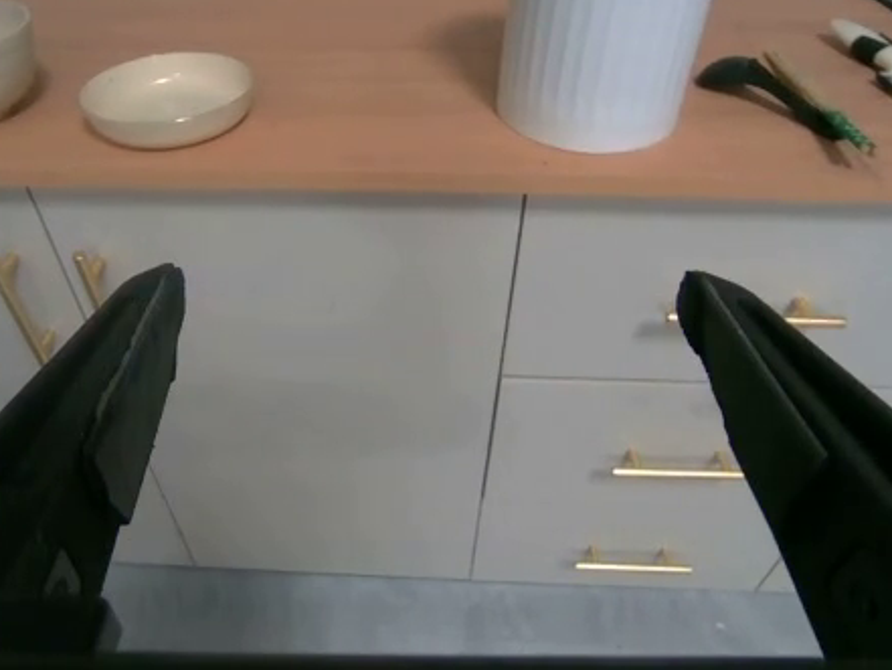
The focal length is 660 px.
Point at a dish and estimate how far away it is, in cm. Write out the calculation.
Position in the image: (166, 98)
Endpoints: (79, 101), (251, 101)
Span in the image = 251 - 79 = 172 px
Real span ~ 12.2 cm
Depth = focal length * real span / span in the image = 660 * 12.2 / 172 = 46.8 cm
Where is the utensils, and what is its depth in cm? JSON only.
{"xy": [795, 98], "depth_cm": 48.8}
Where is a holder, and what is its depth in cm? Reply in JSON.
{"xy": [605, 43], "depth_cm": 40.4}
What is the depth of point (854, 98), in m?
0.52
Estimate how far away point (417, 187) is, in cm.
43.2
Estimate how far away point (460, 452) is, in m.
0.65
